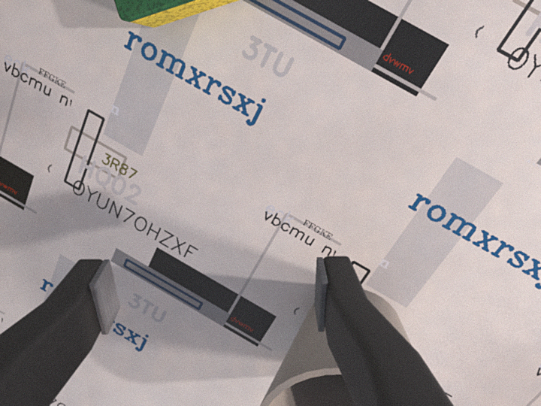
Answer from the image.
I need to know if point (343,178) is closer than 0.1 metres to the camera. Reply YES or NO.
NO

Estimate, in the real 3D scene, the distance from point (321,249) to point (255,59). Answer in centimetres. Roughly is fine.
11

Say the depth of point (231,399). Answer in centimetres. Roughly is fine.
29

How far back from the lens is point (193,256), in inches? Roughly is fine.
10

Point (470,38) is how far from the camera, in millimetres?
197

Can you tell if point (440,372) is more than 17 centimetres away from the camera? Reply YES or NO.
YES

